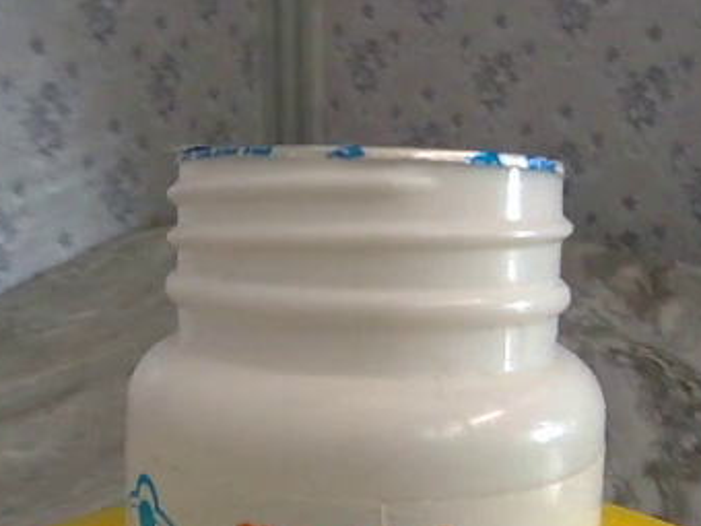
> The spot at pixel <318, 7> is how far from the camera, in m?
0.697 meters
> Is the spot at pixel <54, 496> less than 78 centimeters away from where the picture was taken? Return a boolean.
true
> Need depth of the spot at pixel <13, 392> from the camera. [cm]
40.6 centimeters
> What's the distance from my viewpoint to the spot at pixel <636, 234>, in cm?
63.9 centimeters
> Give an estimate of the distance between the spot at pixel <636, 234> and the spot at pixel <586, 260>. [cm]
10.1 centimeters
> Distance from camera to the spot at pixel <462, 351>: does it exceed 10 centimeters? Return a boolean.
false
